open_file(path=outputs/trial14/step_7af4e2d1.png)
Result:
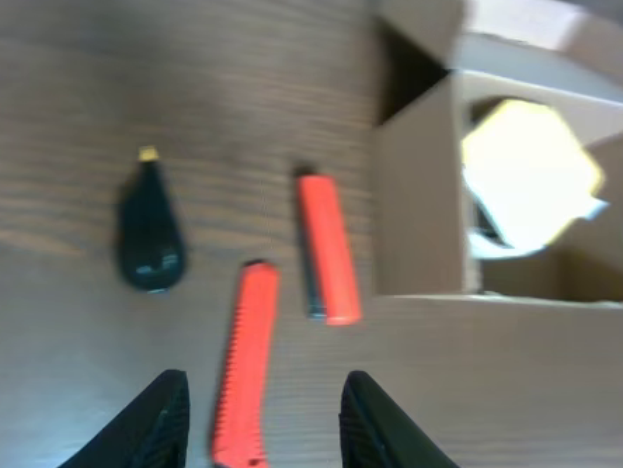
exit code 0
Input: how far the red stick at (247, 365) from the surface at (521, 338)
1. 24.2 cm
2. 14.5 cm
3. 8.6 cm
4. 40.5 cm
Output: 1. 24.2 cm
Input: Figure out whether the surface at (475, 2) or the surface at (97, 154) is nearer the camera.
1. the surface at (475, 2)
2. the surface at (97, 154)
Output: 2. the surface at (97, 154)
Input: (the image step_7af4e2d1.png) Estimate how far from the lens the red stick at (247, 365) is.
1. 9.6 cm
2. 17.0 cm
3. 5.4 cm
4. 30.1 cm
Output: 4. 30.1 cm
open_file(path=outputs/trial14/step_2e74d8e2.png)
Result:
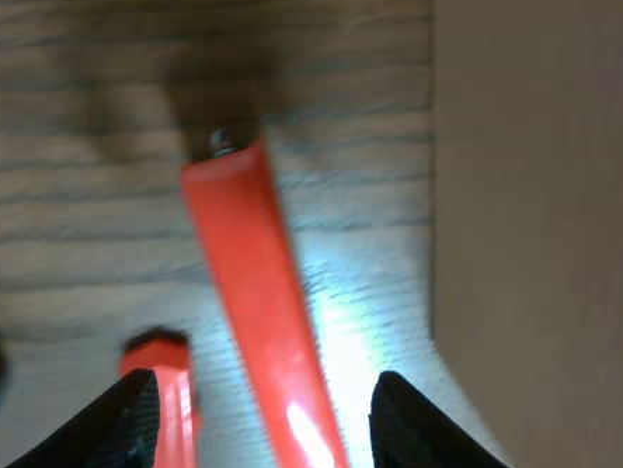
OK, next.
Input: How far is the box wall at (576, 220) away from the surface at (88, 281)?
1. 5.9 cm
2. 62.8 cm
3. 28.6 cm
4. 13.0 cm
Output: 4. 13.0 cm
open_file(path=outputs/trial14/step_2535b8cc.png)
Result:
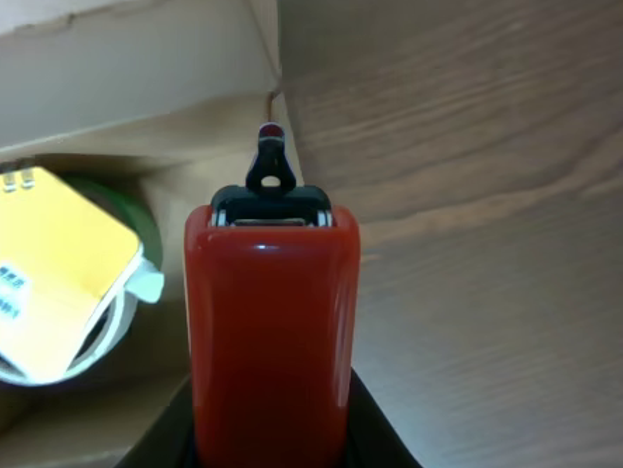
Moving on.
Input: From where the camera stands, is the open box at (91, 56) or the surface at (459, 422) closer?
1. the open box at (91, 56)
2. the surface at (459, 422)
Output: 1. the open box at (91, 56)
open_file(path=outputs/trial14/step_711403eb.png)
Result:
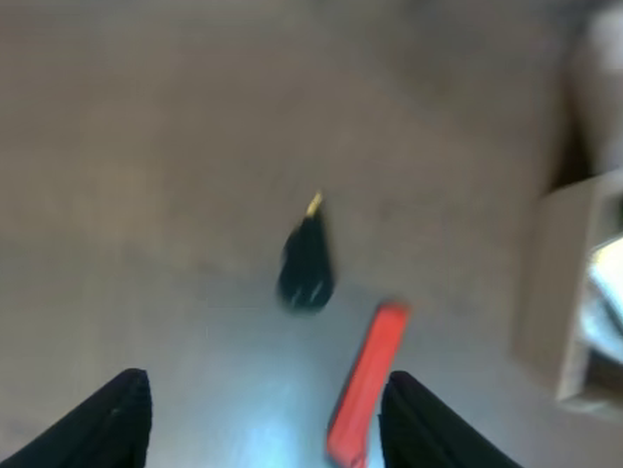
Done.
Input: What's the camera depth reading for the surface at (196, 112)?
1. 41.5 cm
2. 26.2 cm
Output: 1. 41.5 cm
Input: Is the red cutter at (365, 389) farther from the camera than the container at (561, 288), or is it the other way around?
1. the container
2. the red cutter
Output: 2. the red cutter
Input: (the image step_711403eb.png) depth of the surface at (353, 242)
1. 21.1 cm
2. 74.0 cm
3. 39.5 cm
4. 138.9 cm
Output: 3. 39.5 cm
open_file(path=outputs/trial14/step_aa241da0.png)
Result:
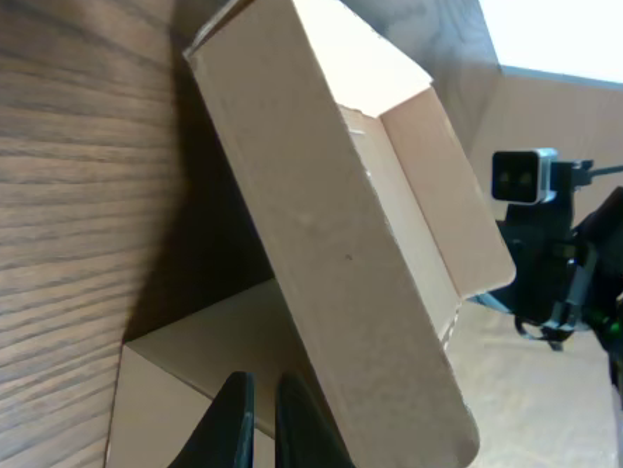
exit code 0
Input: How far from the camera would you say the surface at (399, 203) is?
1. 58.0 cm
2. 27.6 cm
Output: 2. 27.6 cm
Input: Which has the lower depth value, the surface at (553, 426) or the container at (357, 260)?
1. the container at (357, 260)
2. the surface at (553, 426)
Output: 1. the container at (357, 260)
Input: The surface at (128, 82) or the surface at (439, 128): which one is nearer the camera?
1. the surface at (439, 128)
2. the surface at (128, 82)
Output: 2. the surface at (128, 82)
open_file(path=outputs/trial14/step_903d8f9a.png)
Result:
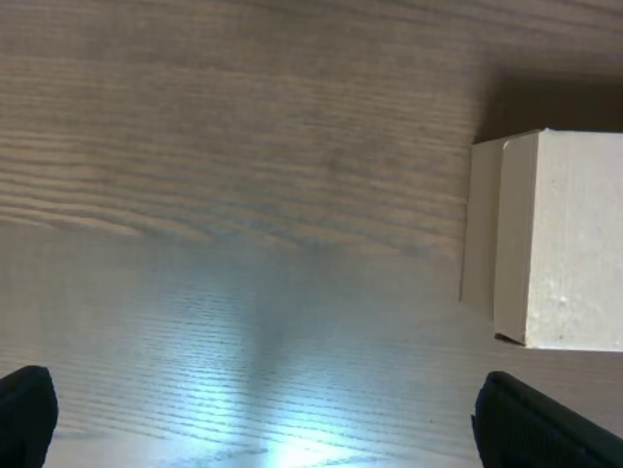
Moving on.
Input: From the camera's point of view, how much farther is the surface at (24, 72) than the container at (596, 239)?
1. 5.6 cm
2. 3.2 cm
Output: 1. 5.6 cm
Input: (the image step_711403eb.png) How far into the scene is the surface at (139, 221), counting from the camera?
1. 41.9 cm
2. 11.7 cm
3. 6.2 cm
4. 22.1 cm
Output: 1. 41.9 cm
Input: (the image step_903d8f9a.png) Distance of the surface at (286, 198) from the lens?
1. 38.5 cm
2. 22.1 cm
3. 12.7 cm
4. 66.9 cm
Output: 1. 38.5 cm
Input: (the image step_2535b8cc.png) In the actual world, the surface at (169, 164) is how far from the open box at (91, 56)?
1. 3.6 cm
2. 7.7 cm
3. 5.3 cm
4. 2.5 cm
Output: 2. 7.7 cm
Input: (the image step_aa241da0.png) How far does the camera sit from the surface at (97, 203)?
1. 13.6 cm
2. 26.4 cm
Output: 1. 13.6 cm
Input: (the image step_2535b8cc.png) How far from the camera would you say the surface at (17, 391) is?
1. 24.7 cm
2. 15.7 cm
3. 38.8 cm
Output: 1. 24.7 cm
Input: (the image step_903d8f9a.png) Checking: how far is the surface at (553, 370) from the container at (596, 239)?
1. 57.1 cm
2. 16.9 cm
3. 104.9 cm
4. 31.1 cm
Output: 2. 16.9 cm
